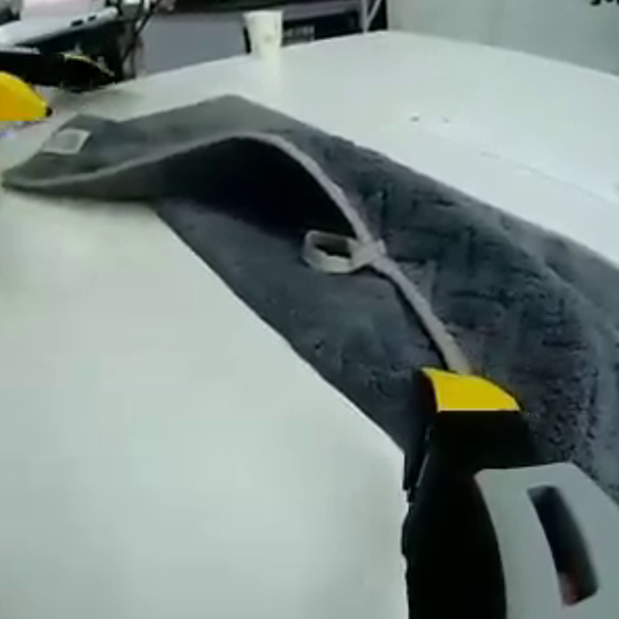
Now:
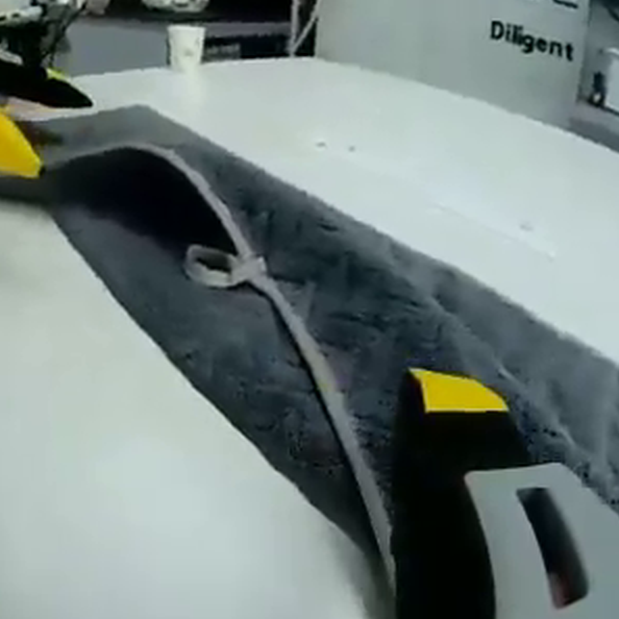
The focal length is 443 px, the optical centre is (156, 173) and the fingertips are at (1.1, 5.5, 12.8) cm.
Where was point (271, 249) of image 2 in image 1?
[388, 229]
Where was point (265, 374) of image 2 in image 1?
[397, 359]
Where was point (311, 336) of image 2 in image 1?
[437, 317]
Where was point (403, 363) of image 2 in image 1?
[530, 339]
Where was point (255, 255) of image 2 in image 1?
[374, 237]
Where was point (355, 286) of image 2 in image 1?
[476, 262]
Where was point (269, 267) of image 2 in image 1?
[389, 249]
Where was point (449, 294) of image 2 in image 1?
[561, 264]
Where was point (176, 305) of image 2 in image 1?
[296, 294]
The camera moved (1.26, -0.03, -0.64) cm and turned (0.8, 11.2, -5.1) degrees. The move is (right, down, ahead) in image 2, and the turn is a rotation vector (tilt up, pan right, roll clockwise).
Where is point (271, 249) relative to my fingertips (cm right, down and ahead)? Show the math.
Match in image 1: (388, 229)
Lens distortion: too large to triangulate
Estimated depth: about 21.9 cm
Right of the camera: about 5.9 cm
Down from the camera: about 3.9 cm
Offset = (right, down, depth) - fingertips = (5.9, 3.9, 21.9) - (1.1, 5.5, 12.8) = (4.8, -1.6, 9.1) cm
Would closing now pinch that exact spot? no
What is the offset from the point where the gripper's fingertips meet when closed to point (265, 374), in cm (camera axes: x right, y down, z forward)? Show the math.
Match in image 1: (397, 359)
Lens distortion: too large to triangulate
Estimated depth: about 16.5 cm
Right of the camera: about 4.5 cm
Down from the camera: about 8.3 cm
Offset = (right, down, depth) - fingertips = (4.5, 8.3, 16.5) - (1.1, 5.5, 12.8) = (3.4, 2.8, 3.7) cm
Would closing now pinch that exact spot? no
